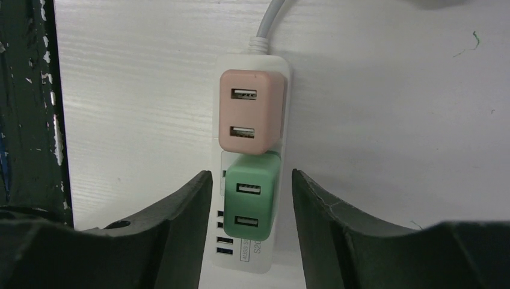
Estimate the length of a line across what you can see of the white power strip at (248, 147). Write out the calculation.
True size ≈ 15.5 cm
Endpoints: (243, 270), (253, 55)
Size in the image = √((253 - 243)² + (270 - 55)²) = 215 px
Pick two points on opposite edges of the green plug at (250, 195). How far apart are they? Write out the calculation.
True size ≈ 2.5 cm
Endpoints: (225, 192), (274, 198)
Size in the image = √((274 - 225)² + (198 - 192)²) = 49 px
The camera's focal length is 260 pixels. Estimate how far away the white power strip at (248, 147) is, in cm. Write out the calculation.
Depth = focal length × true size / size in the image = 260 × 15.5 / 215 = 18.7 cm
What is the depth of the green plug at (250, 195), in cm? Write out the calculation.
Depth = focal length × true size / size in the image = 260 × 2.5 / 49 = 13.3 cm
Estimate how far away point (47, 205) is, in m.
0.252
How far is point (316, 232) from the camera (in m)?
0.088
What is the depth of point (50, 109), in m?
0.227
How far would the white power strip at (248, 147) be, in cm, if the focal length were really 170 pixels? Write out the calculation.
Depth = focal length × true size / size in the image = 170 × 15.5 / 215 = 12.3 cm
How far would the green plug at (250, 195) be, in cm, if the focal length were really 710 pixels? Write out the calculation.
Depth = focal length × true size / size in the image = 710 × 2.5 / 49 = 36.2 cm
